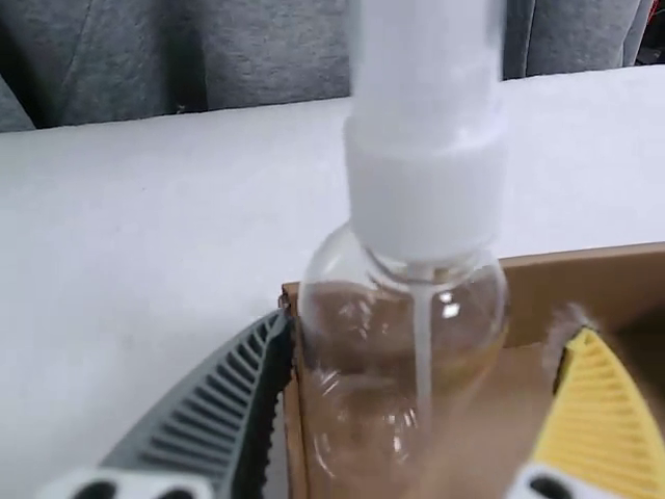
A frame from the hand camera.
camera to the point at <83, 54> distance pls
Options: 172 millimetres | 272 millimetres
272 millimetres

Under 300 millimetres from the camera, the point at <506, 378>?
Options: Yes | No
Yes

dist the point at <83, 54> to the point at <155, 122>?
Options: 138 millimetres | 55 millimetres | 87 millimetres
55 millimetres

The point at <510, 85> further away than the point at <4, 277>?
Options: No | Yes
Yes

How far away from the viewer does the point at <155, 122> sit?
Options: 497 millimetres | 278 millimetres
278 millimetres

